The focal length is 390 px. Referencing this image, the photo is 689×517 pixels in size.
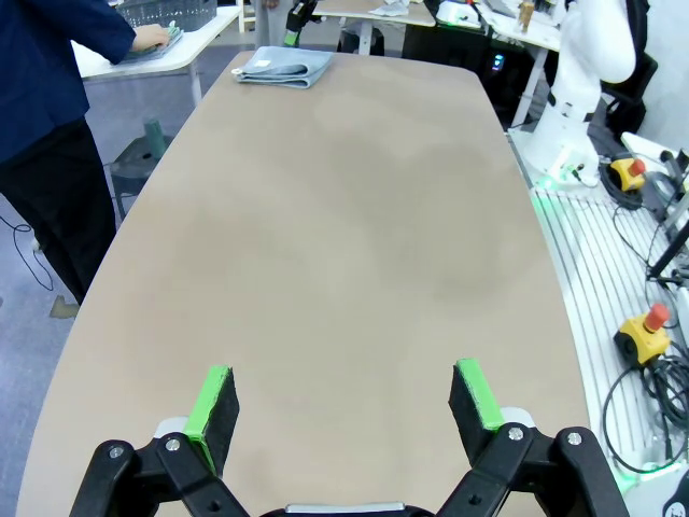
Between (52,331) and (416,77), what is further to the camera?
(52,331)

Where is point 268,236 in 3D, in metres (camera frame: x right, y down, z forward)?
(-0.094, -0.036, 0.484)

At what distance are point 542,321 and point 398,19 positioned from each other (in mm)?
1570

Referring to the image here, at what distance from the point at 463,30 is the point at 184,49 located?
1.366 m

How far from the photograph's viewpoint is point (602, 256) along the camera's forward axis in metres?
0.698

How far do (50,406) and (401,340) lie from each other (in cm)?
39.6

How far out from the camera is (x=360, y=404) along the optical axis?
360 millimetres

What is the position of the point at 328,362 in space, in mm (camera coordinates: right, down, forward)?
(-15, 98, 386)

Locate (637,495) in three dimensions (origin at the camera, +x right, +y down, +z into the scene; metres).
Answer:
(0.423, 0.333, 0.373)

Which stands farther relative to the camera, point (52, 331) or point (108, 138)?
point (108, 138)

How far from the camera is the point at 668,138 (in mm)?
1899

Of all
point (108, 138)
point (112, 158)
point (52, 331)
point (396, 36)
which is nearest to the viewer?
point (52, 331)

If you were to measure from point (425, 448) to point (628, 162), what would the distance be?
3.093ft

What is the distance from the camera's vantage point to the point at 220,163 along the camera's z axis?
0.572m

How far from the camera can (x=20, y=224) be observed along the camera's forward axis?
5.300 feet

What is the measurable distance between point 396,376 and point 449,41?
187.3 cm

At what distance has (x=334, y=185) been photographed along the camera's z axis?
1.807 ft

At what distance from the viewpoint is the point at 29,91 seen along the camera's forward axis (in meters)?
0.514

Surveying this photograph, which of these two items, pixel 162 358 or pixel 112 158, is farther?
pixel 112 158

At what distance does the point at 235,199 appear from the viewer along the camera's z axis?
0.522m

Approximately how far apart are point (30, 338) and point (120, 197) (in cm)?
72.6

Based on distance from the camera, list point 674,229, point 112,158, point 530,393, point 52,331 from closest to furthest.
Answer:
point 530,393
point 674,229
point 52,331
point 112,158

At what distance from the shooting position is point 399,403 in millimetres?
362
